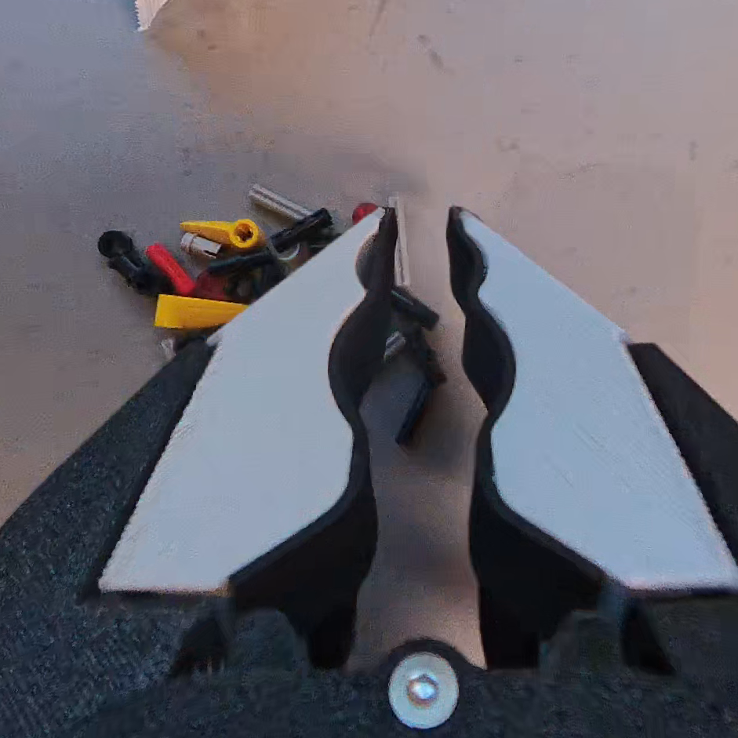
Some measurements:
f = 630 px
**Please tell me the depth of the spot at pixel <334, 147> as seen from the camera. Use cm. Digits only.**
16.6

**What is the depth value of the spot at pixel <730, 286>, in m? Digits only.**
0.153

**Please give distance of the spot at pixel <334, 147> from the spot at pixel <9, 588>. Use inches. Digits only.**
5.1

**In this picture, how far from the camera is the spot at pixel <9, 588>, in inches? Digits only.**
2.8

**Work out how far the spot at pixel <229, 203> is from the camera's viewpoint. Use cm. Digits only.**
16.9

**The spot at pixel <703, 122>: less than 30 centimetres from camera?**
yes

